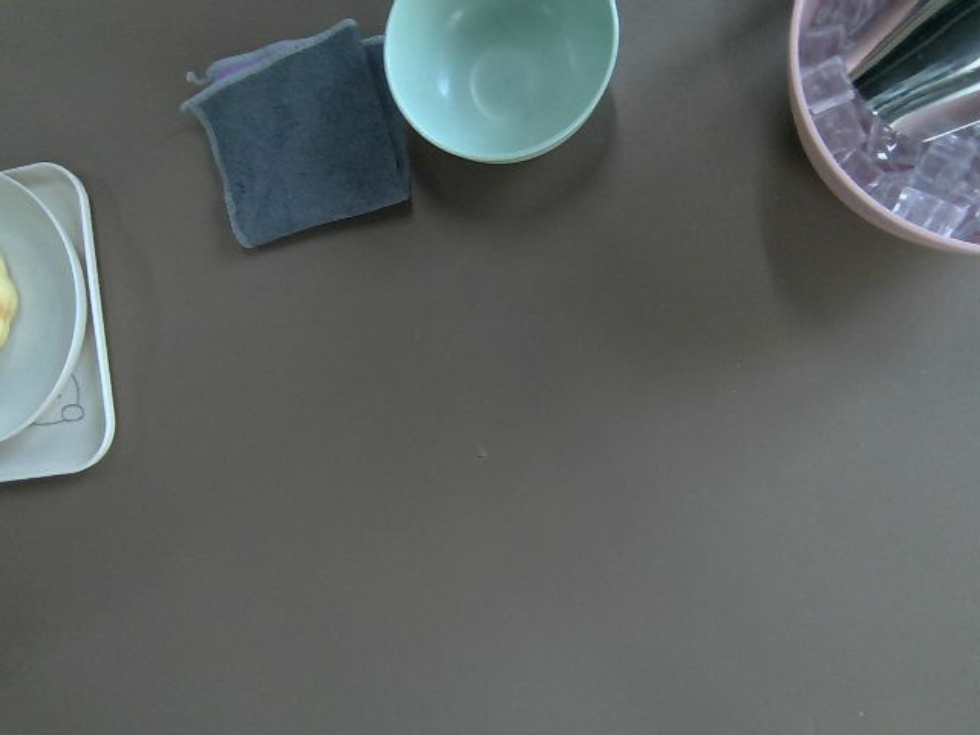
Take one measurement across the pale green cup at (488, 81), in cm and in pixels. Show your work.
Real size ≈ 12.7 cm
Edge pixels: (388, 81), (608, 81)
Apparent size = 608 - 388 = 220 px
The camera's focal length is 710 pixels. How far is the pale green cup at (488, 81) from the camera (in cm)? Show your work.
Depth = focal length * real size / apparent size = 710 * 12.7 / 220 = 41.0 cm
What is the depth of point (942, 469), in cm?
40.7
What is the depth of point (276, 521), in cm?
47.9
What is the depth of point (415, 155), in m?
0.466
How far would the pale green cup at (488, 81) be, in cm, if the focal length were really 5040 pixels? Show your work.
Depth = focal length * real size / apparent size = 5040 * 12.7 / 220 = 290.9 cm
